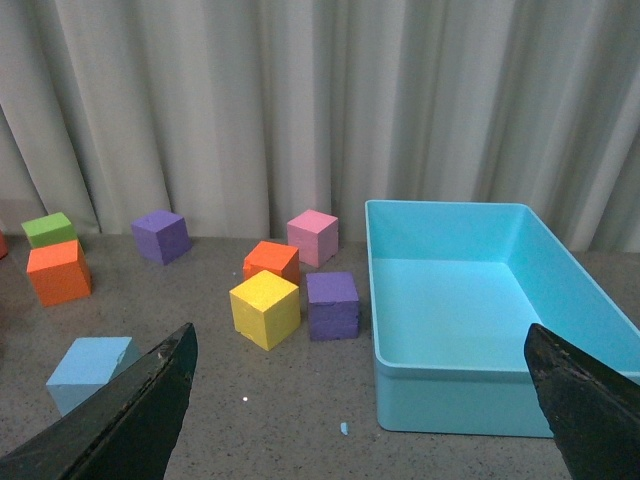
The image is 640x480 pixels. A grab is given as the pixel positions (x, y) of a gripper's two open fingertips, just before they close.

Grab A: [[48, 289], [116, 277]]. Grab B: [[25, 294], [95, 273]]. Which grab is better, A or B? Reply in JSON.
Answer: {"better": "B", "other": "finger_hits_object"}

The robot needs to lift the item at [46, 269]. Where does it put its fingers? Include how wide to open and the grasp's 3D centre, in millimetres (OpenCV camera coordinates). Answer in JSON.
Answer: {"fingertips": [[27, 281], [93, 264]], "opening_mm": 83, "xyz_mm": [-369, 40, 563]}

